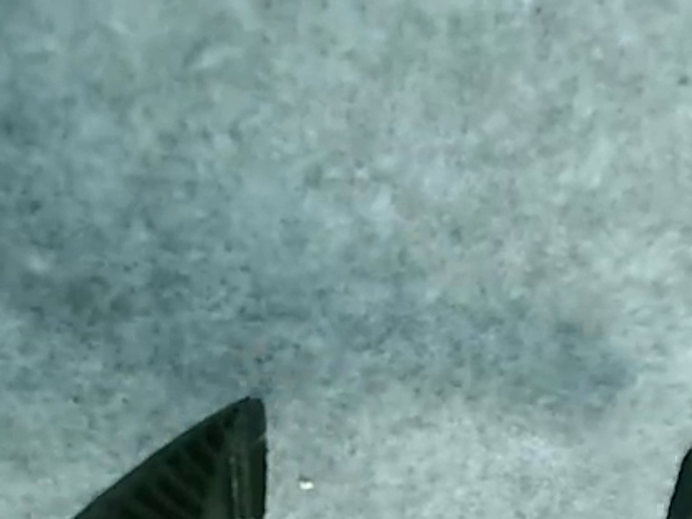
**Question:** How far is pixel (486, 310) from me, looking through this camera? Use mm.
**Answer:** 118 mm.

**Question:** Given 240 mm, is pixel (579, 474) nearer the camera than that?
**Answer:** Yep.

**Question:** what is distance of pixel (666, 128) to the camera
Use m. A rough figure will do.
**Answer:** 0.11 m.

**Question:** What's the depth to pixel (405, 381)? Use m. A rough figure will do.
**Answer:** 0.12 m.

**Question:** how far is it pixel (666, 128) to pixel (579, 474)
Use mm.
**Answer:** 60 mm.

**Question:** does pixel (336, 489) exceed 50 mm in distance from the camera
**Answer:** Yep.

